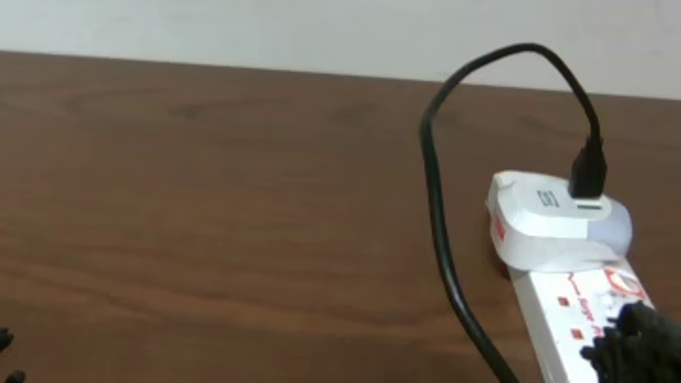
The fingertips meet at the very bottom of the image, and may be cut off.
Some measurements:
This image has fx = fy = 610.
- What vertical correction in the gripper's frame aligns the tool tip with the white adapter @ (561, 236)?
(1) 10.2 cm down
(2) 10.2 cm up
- 1
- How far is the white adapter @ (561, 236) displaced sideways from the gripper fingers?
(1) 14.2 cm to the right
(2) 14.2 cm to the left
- 1
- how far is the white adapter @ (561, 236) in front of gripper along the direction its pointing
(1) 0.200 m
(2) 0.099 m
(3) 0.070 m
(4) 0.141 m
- 1
